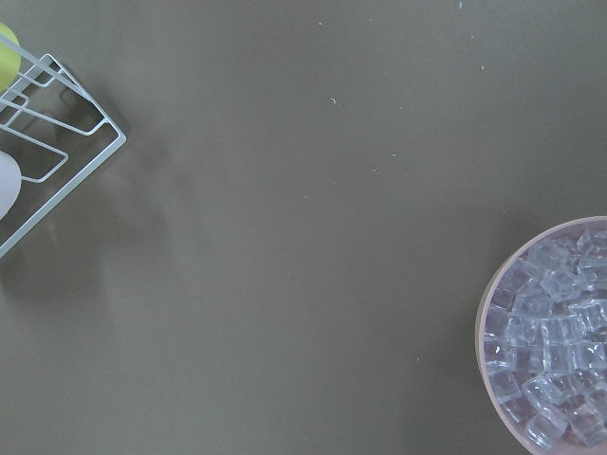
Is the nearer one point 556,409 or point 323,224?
point 556,409

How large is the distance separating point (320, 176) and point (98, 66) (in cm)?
27.4

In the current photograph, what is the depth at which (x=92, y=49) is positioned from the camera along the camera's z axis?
1.593 feet

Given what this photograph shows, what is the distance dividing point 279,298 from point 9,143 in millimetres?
342

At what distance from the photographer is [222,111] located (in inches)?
18.40

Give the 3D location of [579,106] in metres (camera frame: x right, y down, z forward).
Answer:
(0.275, -0.123, 0.438)

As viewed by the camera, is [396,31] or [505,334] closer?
[505,334]

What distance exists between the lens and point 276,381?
0.44m

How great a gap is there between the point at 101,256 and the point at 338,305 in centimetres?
25.3

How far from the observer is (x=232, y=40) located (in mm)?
474

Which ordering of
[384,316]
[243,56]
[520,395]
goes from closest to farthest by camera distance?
[520,395] → [384,316] → [243,56]

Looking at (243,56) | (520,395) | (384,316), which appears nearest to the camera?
(520,395)

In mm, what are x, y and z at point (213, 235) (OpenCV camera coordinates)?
(-93, 6, 456)

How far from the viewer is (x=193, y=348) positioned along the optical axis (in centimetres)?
44.7

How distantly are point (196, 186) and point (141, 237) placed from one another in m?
0.08

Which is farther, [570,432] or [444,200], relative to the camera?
[444,200]

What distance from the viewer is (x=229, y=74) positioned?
0.47m

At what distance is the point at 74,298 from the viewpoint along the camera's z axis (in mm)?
462

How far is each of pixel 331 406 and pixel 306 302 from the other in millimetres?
103

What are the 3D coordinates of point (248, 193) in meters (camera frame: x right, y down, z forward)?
(-0.058, -0.038, 0.457)

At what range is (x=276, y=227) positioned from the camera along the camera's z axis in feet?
1.48

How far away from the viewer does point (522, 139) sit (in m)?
0.44

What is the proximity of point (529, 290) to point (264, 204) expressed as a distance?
0.842ft
